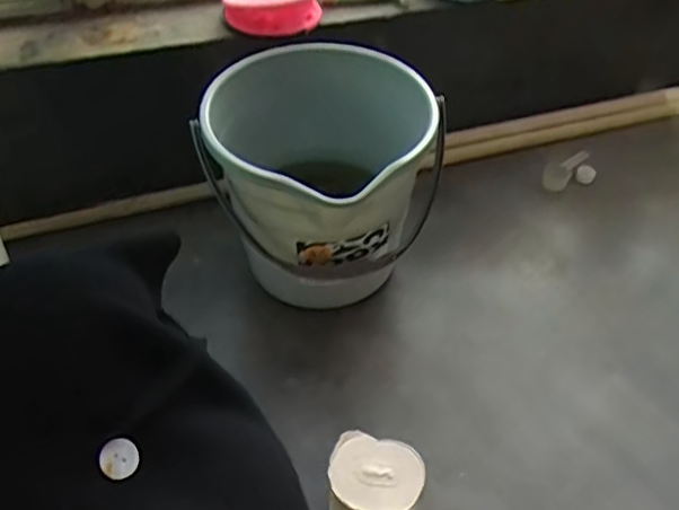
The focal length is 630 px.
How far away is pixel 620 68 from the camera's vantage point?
1.195 meters

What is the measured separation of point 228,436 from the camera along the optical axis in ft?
1.195

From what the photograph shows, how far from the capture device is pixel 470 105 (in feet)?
3.820

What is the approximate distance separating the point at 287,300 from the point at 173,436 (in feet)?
1.726

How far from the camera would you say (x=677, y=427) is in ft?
2.622

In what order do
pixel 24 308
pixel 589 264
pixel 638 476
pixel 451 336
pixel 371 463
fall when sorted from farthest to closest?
pixel 589 264 → pixel 451 336 → pixel 638 476 → pixel 371 463 → pixel 24 308

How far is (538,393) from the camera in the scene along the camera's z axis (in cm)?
83.6

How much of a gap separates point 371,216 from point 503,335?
27.7 cm

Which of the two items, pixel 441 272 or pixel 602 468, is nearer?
pixel 602 468

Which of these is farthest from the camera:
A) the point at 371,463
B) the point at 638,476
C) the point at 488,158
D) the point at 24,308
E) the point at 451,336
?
the point at 488,158

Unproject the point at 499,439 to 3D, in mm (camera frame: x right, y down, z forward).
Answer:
(200, 232, 792)

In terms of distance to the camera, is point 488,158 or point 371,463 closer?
point 371,463

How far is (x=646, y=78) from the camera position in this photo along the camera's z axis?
1225 mm

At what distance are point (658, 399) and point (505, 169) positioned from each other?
1.508 ft

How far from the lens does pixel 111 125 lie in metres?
0.964

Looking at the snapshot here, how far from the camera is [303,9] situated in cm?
94.8

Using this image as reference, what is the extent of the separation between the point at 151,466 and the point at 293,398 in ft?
1.646

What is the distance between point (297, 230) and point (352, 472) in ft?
0.980

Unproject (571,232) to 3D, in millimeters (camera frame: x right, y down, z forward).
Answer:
(387, -37, 1052)

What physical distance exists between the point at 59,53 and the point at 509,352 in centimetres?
77.5

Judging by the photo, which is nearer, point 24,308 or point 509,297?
point 24,308

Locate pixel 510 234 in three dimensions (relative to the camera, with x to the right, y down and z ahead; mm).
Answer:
(278, -34, 1027)

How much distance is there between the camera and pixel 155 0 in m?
0.997
